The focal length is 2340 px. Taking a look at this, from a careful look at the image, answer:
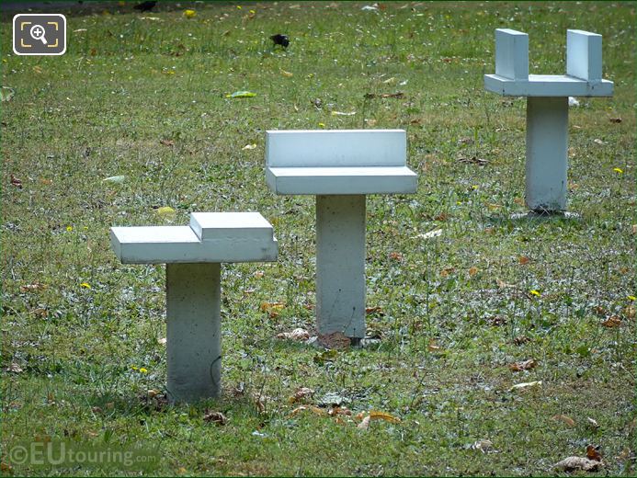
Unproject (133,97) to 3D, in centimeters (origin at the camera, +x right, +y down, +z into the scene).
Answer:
(-220, -168, 2795)

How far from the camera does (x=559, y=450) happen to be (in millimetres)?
10867

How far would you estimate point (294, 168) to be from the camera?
1423 cm

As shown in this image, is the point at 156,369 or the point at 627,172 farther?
the point at 627,172

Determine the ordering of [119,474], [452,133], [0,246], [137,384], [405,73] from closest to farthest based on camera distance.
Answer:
1. [119,474]
2. [137,384]
3. [0,246]
4. [452,133]
5. [405,73]

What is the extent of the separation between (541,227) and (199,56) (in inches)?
565

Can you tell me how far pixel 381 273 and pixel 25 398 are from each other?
5.71 m

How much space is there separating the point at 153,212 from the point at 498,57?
391 cm

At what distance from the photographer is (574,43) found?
20.8 m

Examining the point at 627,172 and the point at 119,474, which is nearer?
the point at 119,474

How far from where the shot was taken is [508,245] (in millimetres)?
18047

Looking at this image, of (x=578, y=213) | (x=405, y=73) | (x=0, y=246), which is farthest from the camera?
(x=405, y=73)

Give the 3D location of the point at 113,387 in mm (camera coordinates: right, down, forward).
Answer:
(-1045, 757, 11945)

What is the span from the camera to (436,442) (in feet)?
35.8

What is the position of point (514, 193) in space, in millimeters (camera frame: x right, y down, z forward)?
(1784, -415, 21359)

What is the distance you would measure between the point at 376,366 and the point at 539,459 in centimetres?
243

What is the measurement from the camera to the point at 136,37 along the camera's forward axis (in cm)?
3469

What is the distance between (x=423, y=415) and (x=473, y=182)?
10.5 metres

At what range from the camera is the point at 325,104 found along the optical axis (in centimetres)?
2795

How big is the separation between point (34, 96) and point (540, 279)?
1236 centimetres

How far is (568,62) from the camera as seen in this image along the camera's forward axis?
21.3m

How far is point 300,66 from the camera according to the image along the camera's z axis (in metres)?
32.2

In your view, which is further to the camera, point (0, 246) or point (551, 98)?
point (551, 98)
